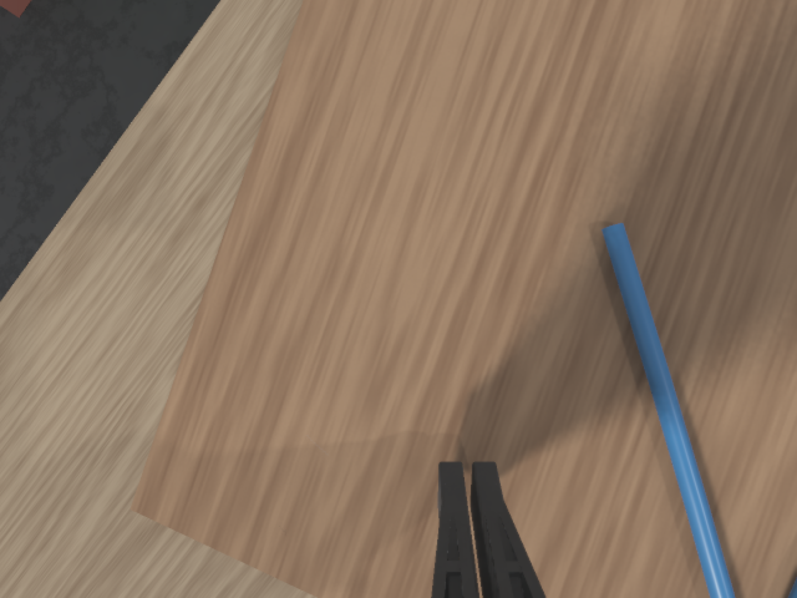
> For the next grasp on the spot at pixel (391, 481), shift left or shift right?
left
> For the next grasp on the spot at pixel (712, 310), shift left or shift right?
right
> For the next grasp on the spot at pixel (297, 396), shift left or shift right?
left
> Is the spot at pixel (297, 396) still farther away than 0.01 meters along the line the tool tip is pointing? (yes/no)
yes
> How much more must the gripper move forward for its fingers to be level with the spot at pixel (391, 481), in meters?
0.01 meters
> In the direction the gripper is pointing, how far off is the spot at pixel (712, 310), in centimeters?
2 centimeters
